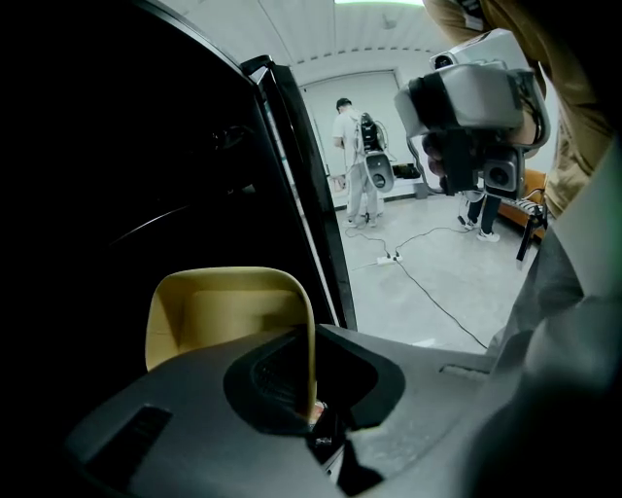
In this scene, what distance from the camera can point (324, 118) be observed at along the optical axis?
2.223 metres

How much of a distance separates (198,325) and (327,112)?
3356 millimetres

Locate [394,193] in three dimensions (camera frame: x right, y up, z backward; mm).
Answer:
(1641, 1084, -2556)

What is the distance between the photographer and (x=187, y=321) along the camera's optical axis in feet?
0.409

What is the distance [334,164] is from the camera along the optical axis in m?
2.581

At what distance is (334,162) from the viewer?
2.567 m

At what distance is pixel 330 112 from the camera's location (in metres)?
2.153

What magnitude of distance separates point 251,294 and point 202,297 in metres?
0.055

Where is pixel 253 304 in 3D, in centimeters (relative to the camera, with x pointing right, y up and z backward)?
(-5.5, -5.5, -13.1)

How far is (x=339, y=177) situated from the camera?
2.648 m

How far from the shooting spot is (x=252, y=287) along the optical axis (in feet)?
0.429

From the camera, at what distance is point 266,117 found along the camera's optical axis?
17.6 centimetres

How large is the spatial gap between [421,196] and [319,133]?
2.357 metres

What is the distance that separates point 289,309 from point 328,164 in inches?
118.29

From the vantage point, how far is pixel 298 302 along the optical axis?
13.0 centimetres

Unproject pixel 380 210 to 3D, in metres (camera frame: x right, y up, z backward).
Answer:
(1.161, 0.626, -2.260)

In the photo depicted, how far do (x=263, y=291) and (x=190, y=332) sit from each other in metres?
0.104
